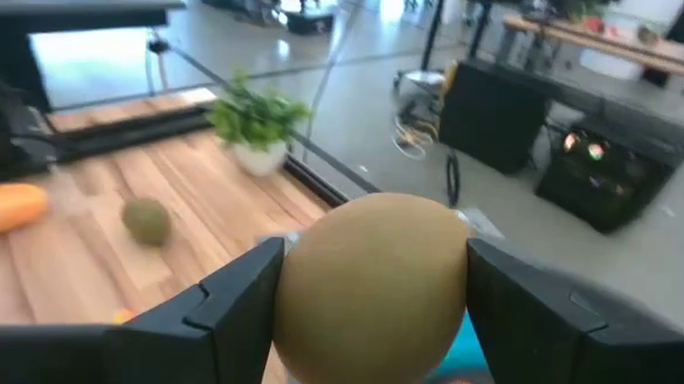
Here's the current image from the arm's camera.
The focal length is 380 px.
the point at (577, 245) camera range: 193.9 centimeters.
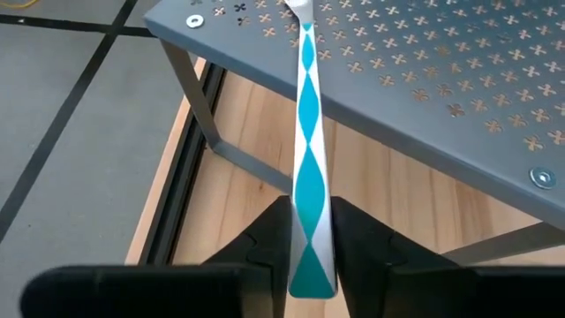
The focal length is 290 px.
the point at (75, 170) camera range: 117.2 centimeters.
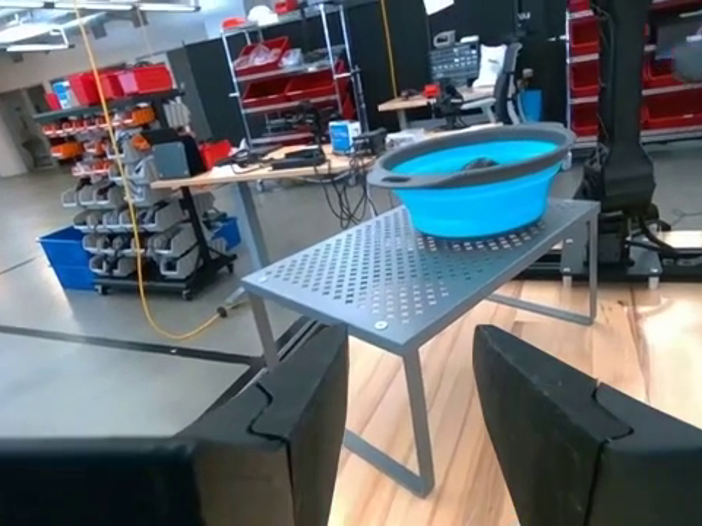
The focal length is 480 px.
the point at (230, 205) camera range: 377.5 centimeters.
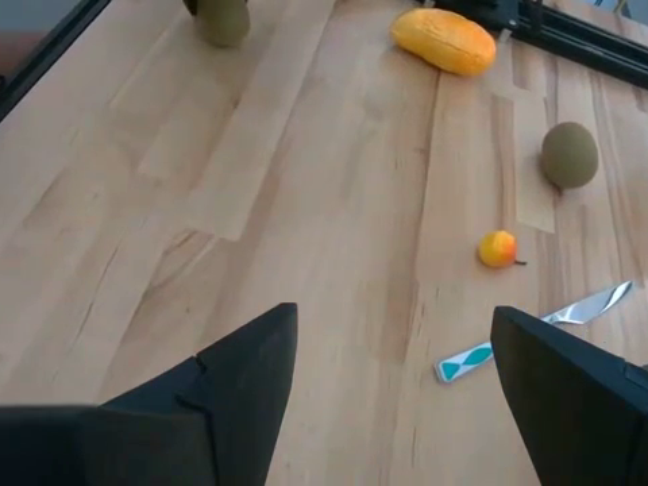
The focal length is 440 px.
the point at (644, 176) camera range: 47.3 centimeters.
